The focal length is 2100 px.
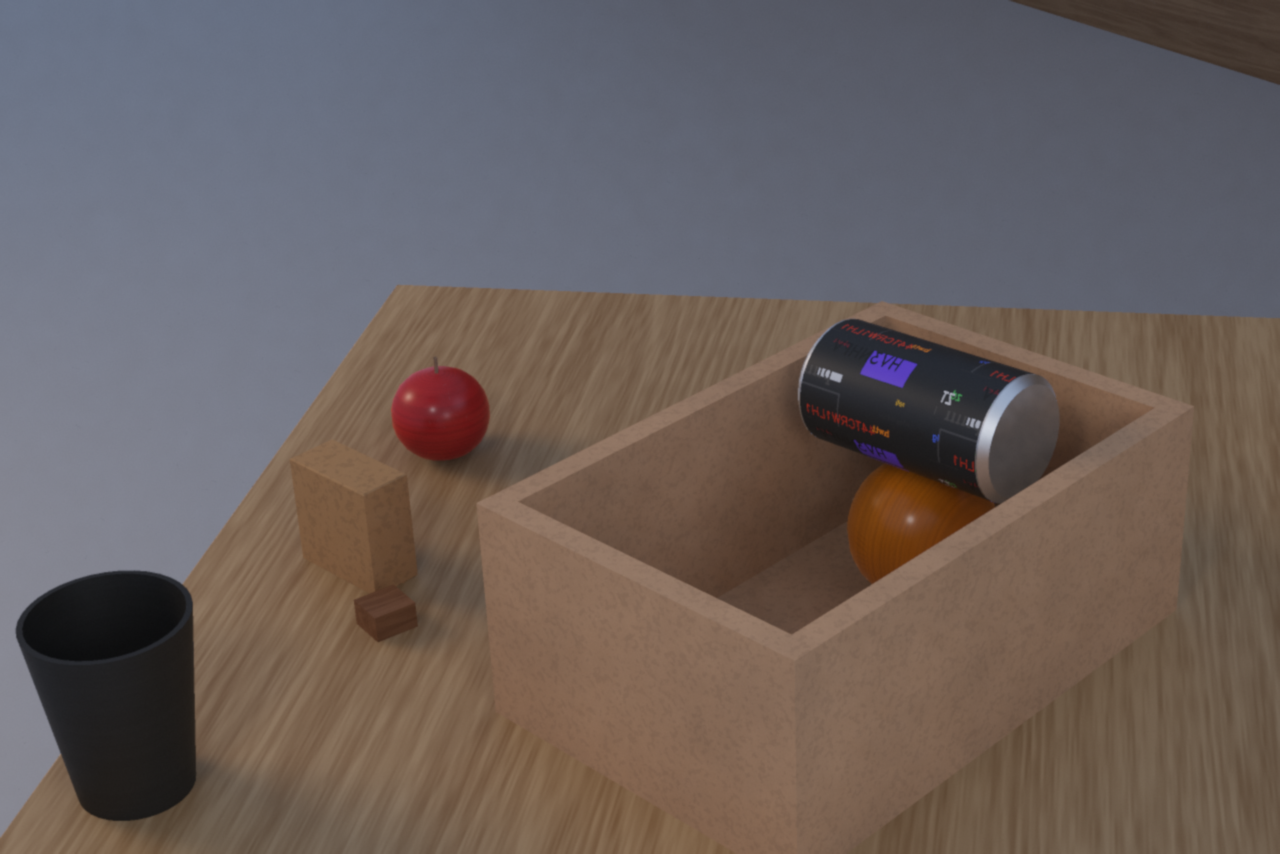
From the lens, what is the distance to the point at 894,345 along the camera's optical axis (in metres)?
1.06

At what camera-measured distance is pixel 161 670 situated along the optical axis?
94.8 centimetres

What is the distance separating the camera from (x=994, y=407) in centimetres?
100.5

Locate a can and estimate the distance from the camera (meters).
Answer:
(929,409), 1.025 meters

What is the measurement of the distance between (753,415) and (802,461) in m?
0.06

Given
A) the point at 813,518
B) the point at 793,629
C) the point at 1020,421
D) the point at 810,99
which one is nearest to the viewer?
the point at 1020,421

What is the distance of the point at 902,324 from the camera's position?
3.776ft

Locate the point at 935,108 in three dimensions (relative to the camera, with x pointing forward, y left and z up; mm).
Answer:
(3737, -526, 567)

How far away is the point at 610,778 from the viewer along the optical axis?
99.5 centimetres

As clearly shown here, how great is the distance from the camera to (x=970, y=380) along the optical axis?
102.1 centimetres

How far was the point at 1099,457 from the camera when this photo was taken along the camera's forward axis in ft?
3.29

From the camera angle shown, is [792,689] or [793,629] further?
[793,629]

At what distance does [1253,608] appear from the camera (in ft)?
3.61

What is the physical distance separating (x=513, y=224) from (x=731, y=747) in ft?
8.13

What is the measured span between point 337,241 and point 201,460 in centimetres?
72.0

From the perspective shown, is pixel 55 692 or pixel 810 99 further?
pixel 810 99

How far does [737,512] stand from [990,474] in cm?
15.8

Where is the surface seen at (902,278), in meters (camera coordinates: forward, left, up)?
(3.085, -0.385, 0.218)
